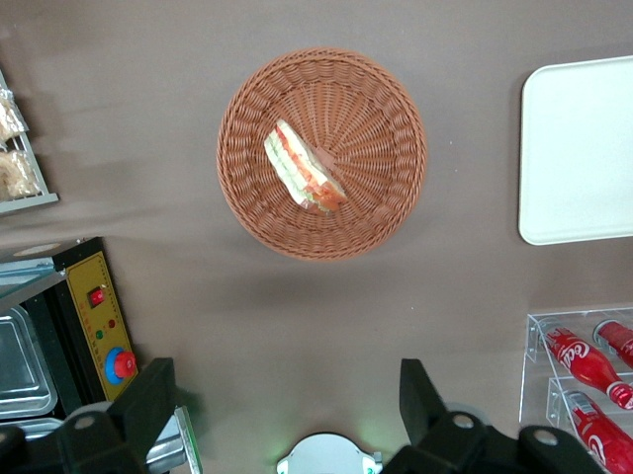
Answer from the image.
Input: What is the depth gap between the gripper fingertips and the sandwich @ (302, 168), along the approach direction only?
Output: 0.343 meters.
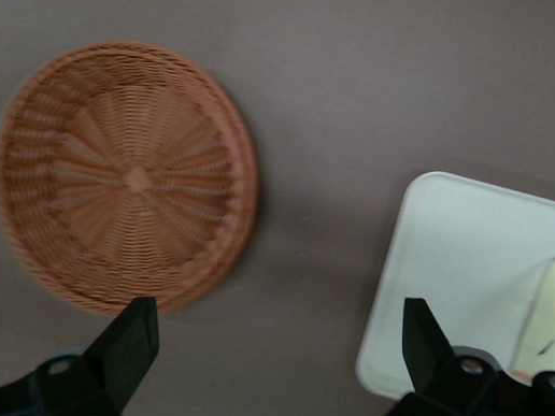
Input: What is the depth gap between the gripper fingertips and the tray @ (474, 260), along the approach direction only?
Output: 0.285 meters.
